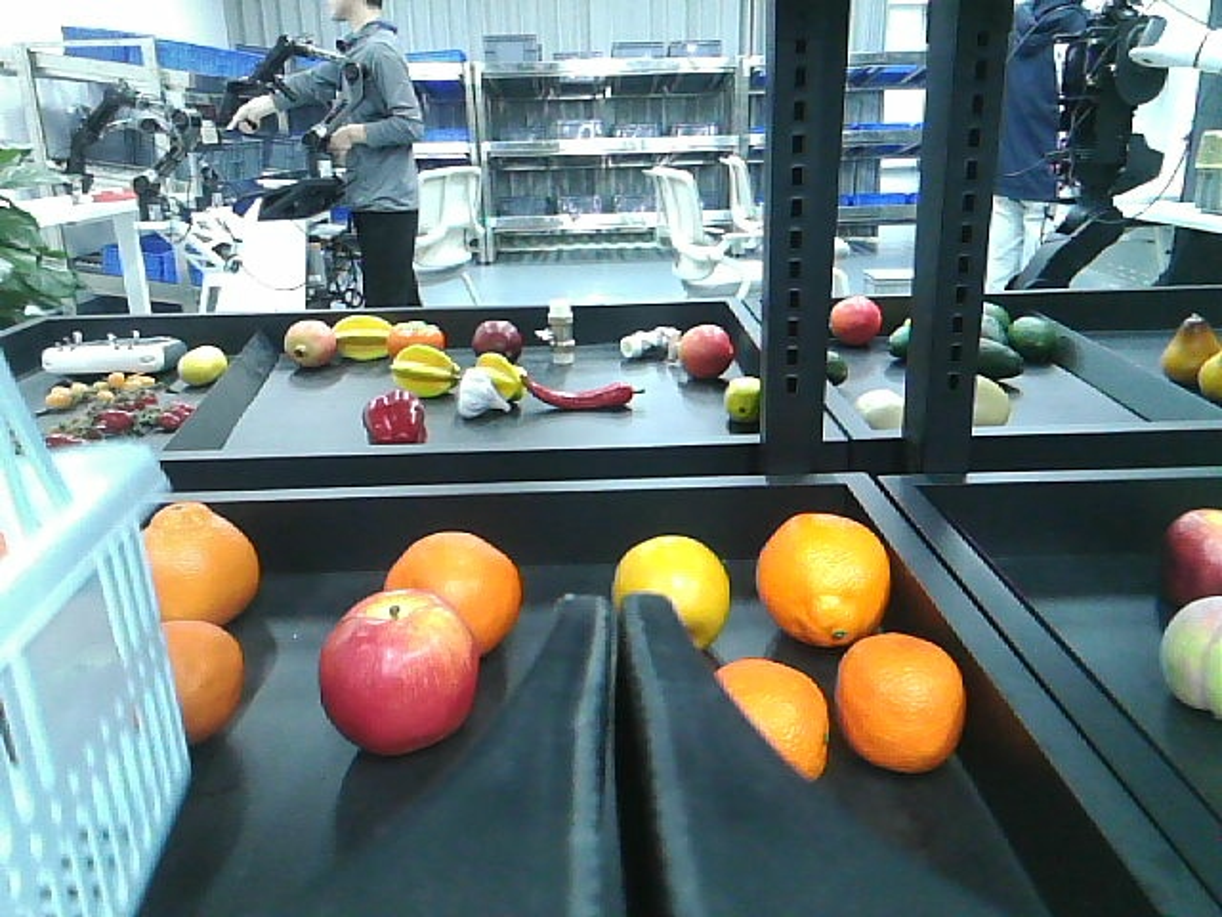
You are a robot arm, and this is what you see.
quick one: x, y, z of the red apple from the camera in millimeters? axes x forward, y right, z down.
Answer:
[1380, 146, -122]
